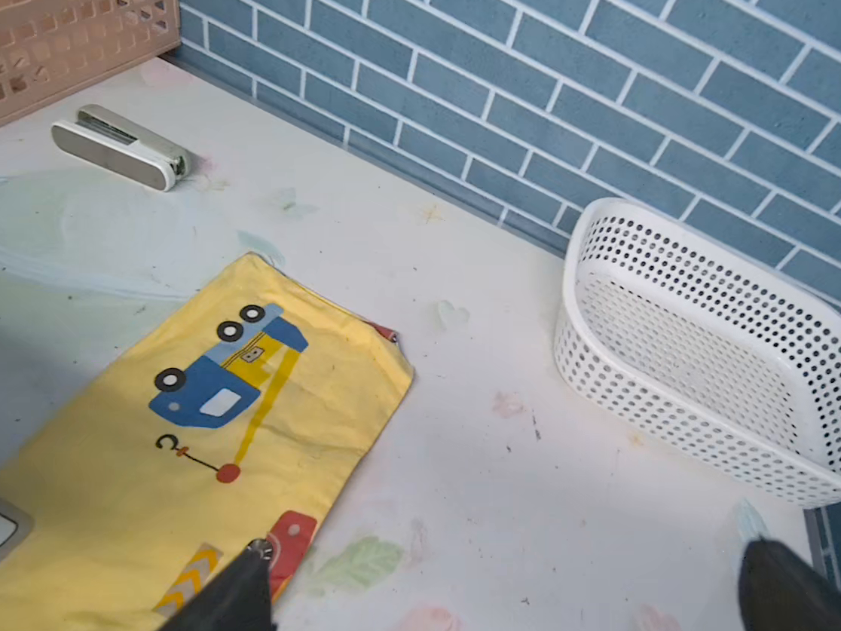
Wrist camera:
check: width of the stapler at <122, 147> < 2 centimeters? Answer: No
How far away from the viewer does the pillowcase at <235, 433> sit (cm)? Tell me briefly. Answer: It's about 36.2 centimeters away.
The pillowcase at <235, 433> is how far from the white perforated basket at <729, 371> (cm)? Tell me briefly. Answer: About 50.9 centimeters apart.
